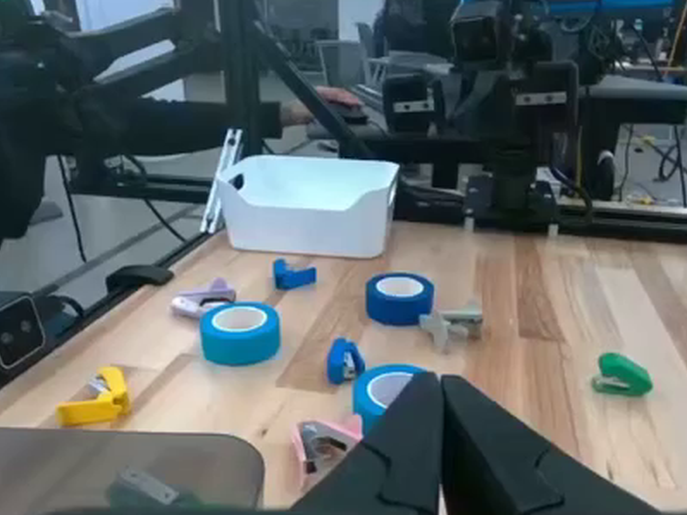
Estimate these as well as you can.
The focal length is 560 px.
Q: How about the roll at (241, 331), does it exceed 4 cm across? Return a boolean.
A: True
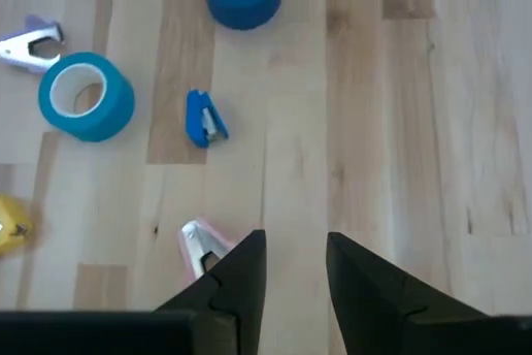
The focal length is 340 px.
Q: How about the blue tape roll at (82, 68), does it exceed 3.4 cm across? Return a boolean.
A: True
